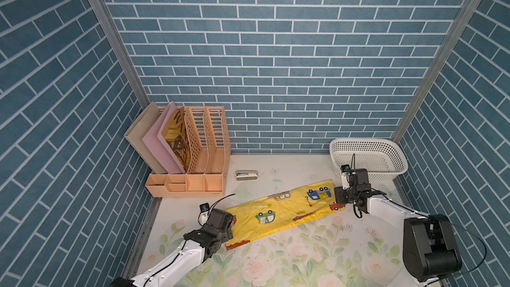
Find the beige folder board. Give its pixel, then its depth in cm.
(136, 133), 90.2 cm
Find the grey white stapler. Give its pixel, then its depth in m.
(240, 175), 1.112 m
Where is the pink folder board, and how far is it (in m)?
(151, 139), 0.905 m
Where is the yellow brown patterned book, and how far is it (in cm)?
(177, 133), 101.8 cm
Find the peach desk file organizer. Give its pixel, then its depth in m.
(209, 132), 1.104 m
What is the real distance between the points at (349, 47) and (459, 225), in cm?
75.0
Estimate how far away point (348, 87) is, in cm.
98.1
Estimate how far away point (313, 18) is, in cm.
78.0
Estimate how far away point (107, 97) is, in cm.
79.6
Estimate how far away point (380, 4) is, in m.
0.751
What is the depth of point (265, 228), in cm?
96.0
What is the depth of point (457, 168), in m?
0.812
